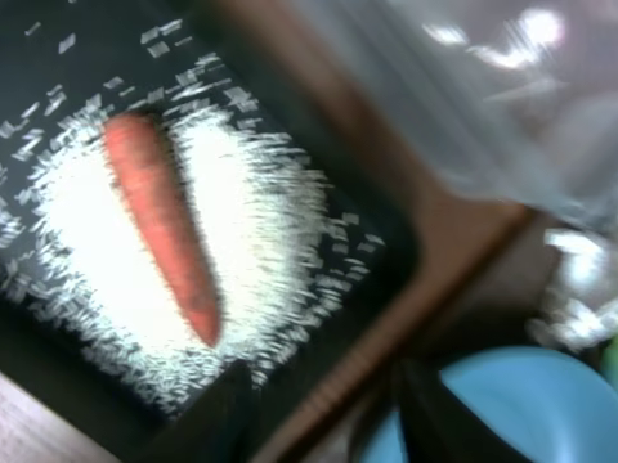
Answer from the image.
**From the tips of the fingers, how far forward along the approach axis is the black tray at (30,349), in centimetres?**
8.9

**From the tips of the fingers, how far forward along the approach axis is the light-blue bowl at (533,392), in centimetres?**
13.9

**From the tips of the fingers, how far forward along the approach axis is the carrot at (135,148), in centimetres?**
13.0

**how far is the carrot at (135,148) off the gripper centerline, left or right, in centimetres? Positive means right.**
-9.0

**what in-plane offset gets the end effector aligned with the light-blue bowl at (533,392) in the wrist cam view
Measure in centimetres. Count right and up as positive.**
14.7, -15.4

**How much up-down offset separates the carrot at (135,148) from the TCP's approach line in the tool frame, in centimetres? Positive means up.**
2.0

**teleop check: sideways distance from claw to the black tray at (30,349), in centimetres? Count right as positive.**
-14.5

